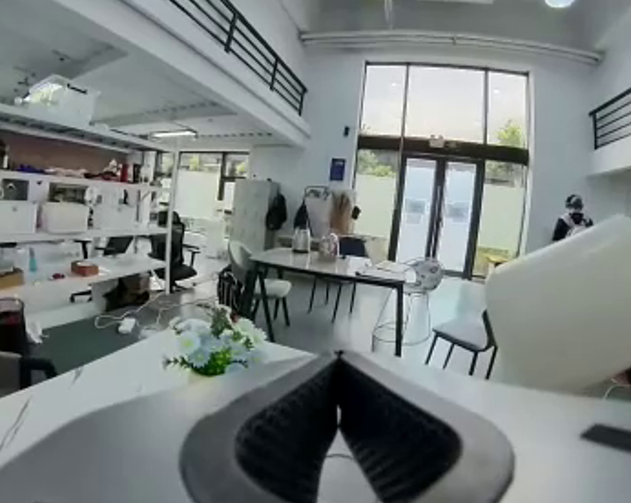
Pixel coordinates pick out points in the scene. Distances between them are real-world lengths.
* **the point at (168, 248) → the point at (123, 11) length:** 225 cm
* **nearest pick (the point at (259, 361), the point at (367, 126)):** The point at (259, 361)
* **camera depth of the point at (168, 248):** 274 cm
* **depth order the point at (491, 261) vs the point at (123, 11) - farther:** The point at (491, 261)
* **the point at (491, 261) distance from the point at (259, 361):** 551 cm
